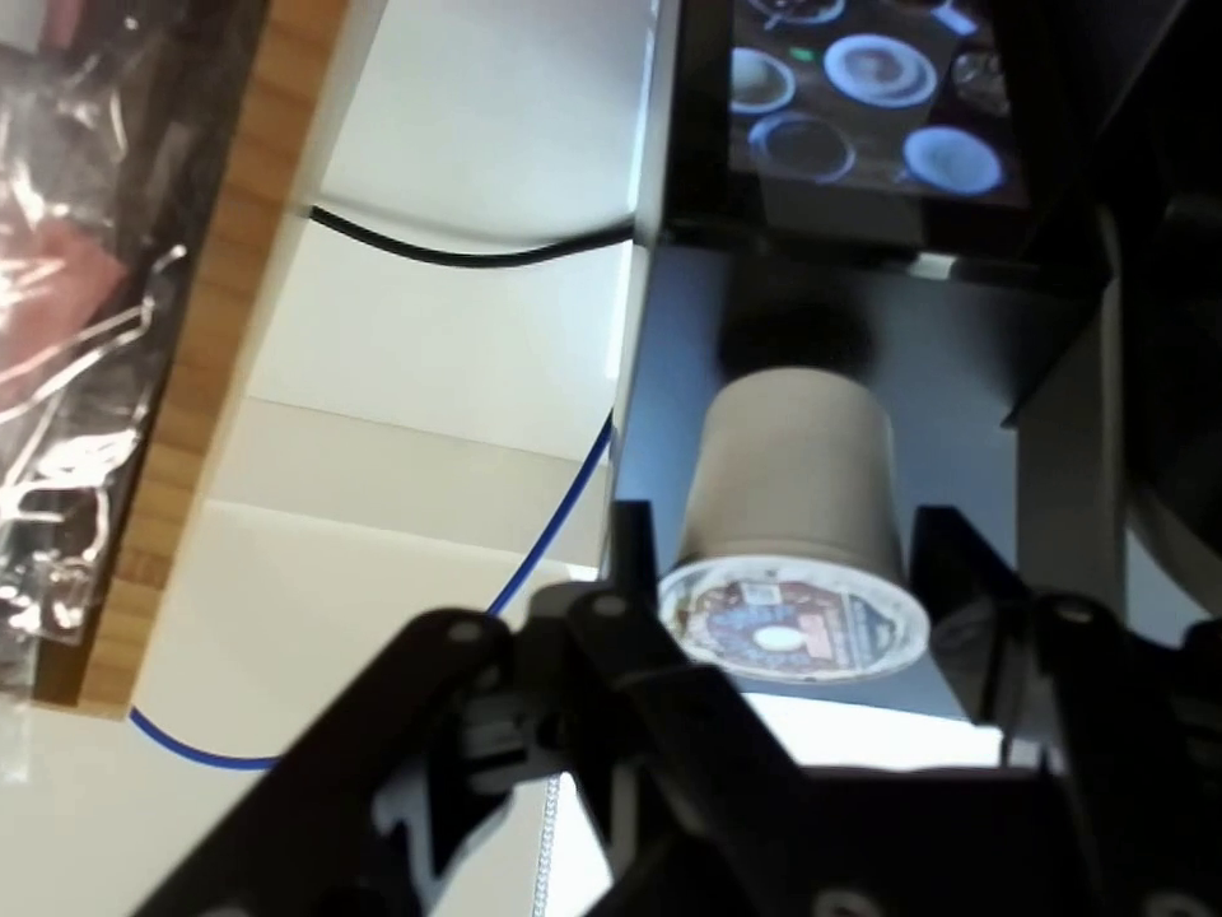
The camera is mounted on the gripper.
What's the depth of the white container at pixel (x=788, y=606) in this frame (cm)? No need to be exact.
about 16 centimeters

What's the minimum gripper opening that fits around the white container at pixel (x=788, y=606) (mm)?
about 37 millimeters

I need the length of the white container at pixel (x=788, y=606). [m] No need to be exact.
about 0.06 meters

